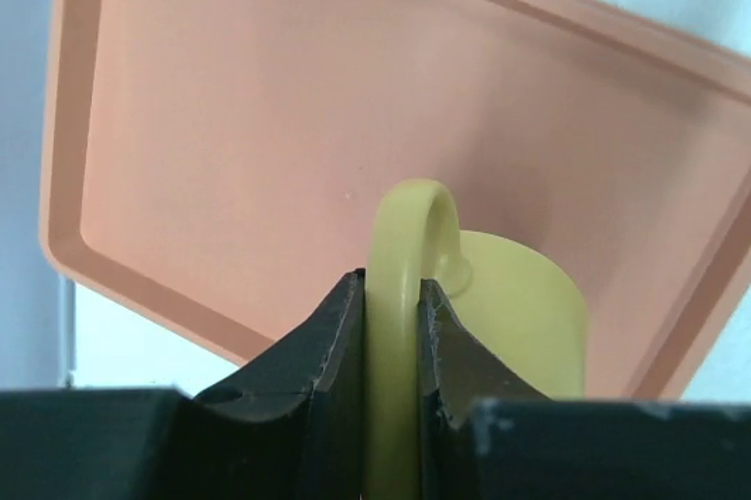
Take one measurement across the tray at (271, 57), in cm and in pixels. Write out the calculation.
Real size ≈ 33.7 cm
Edges: (50, 55), (743, 290)
Size in pixels = √((743 - 50)² + (290 - 55)²) = 732 px
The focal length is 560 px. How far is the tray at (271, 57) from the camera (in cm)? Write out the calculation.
Depth = focal length · real size / size in pixels = 560 · 33.7 / 732 = 25.8 cm
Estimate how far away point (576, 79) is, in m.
0.225
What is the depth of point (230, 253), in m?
0.308
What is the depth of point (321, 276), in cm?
29.5
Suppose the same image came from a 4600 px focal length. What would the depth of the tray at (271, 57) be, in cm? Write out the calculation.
Depth = focal length · real size / size in pixels = 4600 · 33.7 / 732 = 211.8 cm
